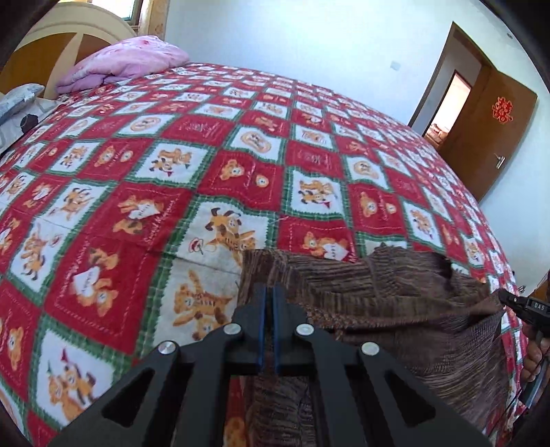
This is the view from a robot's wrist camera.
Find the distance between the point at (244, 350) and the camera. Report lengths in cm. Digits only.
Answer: 7
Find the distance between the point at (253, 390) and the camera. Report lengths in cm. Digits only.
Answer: 10
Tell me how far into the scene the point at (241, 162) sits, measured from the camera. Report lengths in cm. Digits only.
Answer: 26
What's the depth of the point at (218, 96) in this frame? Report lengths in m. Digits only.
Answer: 0.42
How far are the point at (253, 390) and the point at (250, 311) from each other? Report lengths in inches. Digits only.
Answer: 2
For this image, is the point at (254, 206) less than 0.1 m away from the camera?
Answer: No.
